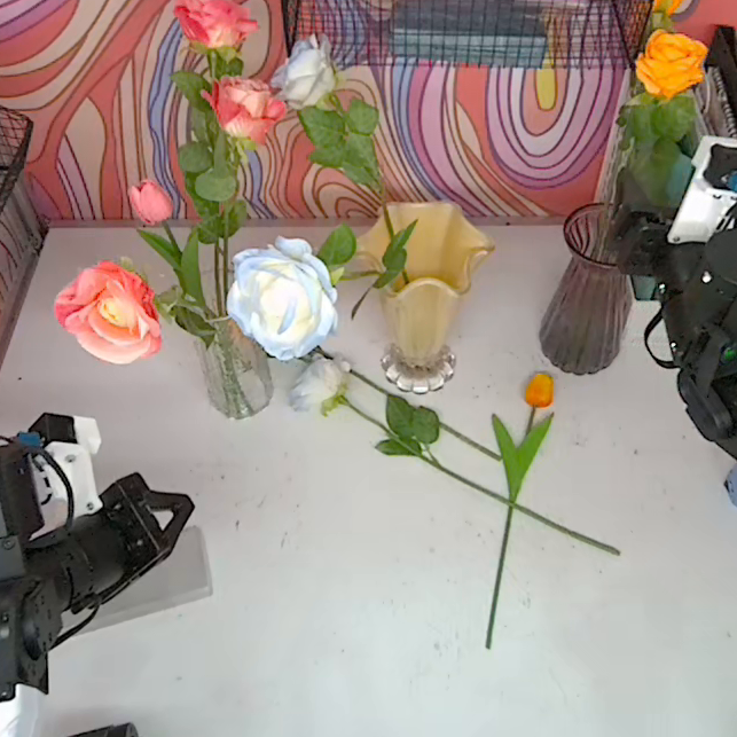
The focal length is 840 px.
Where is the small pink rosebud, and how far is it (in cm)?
(154, 204), 82.1 cm
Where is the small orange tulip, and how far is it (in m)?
(540, 389), 1.025 m
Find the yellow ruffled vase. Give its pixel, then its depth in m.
(421, 319), 0.944 m
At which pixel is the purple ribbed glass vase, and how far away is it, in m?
(587, 308), 1.093 m
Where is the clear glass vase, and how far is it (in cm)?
(238, 376), 97.8 cm
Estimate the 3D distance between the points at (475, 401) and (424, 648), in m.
0.302
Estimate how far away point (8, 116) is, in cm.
86.3
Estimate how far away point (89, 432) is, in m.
0.682
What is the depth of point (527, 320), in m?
1.114
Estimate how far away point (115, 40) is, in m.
1.044
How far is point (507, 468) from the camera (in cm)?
97.3
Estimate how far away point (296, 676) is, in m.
0.836
